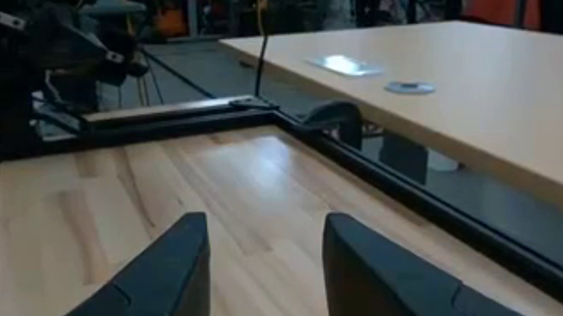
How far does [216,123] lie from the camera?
806 millimetres

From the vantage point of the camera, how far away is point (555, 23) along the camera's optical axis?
3473mm

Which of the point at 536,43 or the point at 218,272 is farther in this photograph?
the point at 536,43

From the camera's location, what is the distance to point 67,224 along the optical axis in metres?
0.521

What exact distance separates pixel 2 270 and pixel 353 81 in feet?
2.152

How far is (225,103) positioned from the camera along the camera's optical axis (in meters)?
0.935

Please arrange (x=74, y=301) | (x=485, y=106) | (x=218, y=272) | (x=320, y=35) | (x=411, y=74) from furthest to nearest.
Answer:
(x=320, y=35) > (x=411, y=74) > (x=485, y=106) > (x=218, y=272) > (x=74, y=301)

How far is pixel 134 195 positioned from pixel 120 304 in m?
0.540

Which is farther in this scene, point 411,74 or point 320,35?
point 320,35

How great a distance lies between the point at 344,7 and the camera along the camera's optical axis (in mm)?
5142

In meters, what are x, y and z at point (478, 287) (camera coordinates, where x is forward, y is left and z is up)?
(0.443, -0.146, -0.098)

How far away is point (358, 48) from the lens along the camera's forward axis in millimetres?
1265

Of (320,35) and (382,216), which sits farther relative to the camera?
(320,35)

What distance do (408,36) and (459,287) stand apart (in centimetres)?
140.1

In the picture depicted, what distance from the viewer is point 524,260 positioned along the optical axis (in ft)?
1.498

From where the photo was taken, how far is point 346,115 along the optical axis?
2.548 feet

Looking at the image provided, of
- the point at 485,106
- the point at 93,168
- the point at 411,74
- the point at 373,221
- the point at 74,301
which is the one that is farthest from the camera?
the point at 411,74

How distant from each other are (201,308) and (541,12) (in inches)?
154.93

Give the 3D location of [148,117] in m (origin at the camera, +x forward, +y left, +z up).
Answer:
(0.808, 0.200, 0.061)

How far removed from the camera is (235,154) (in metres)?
0.714

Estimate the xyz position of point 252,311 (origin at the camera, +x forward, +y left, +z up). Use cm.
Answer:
(40.3, 2.2, -11.1)

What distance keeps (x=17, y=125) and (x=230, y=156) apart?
278 mm

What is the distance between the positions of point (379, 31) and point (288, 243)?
1.094m
